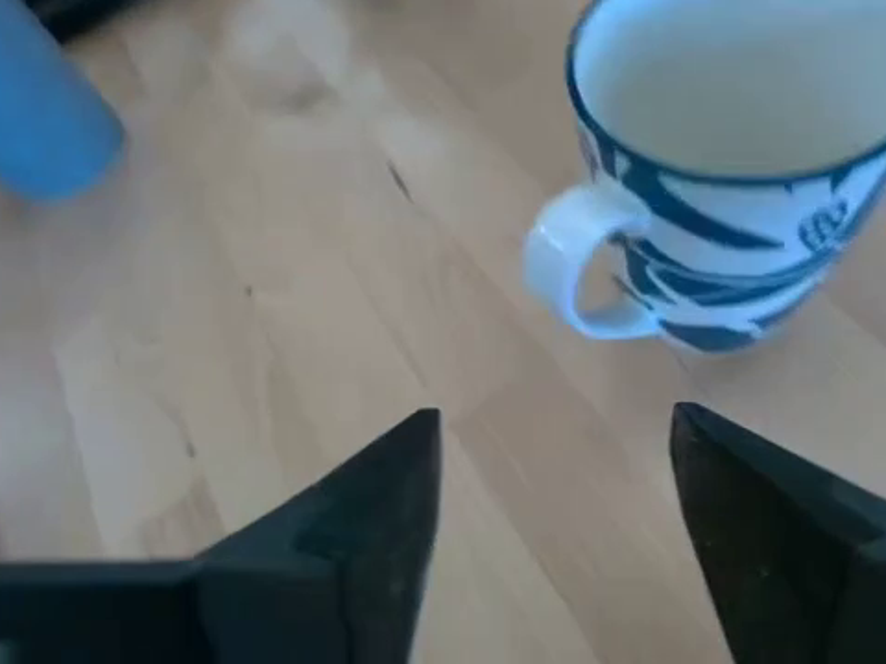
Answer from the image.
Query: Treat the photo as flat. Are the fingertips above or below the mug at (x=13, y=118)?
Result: below
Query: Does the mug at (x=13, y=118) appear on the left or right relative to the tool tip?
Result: left
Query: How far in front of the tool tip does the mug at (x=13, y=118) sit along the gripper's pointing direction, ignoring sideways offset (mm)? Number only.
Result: 219
